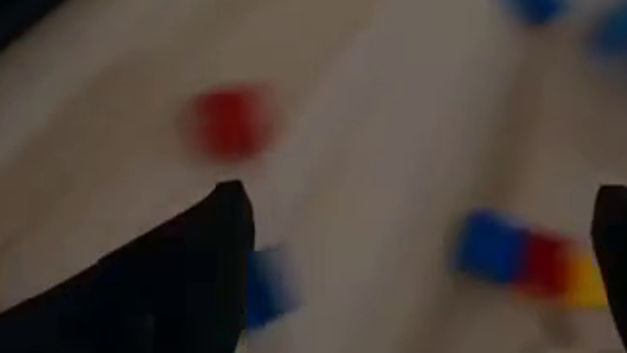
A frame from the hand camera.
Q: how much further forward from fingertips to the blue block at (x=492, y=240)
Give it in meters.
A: 0.215
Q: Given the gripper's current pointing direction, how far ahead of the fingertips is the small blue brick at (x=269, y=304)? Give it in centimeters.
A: 14.3
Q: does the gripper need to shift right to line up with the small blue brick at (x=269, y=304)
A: no
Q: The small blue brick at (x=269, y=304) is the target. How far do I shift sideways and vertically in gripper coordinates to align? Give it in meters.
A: 0.059 to the left; 0.127 down
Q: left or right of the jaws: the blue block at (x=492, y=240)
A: right
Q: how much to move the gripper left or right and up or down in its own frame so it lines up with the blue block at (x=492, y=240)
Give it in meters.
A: 0.055 to the right; 0.137 down
